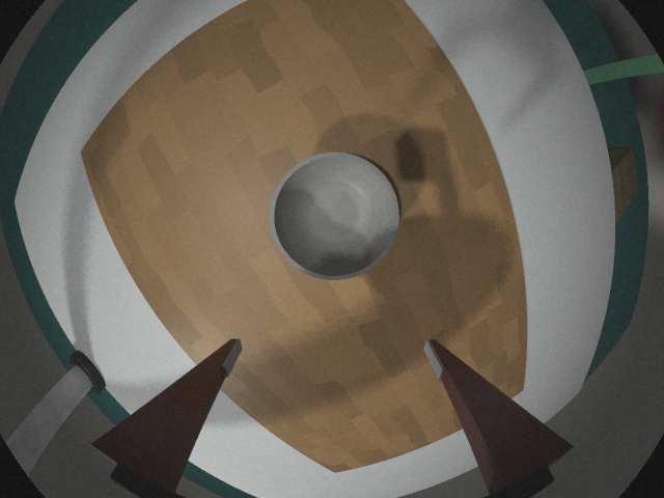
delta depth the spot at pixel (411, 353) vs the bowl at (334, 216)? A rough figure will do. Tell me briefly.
Looks like 4 centimetres.
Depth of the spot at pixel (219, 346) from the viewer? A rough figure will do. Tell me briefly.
Looks like 20 centimetres.
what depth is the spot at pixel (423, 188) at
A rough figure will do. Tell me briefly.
Its depth is about 17 centimetres.
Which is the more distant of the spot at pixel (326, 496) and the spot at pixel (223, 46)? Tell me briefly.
The spot at pixel (326, 496).
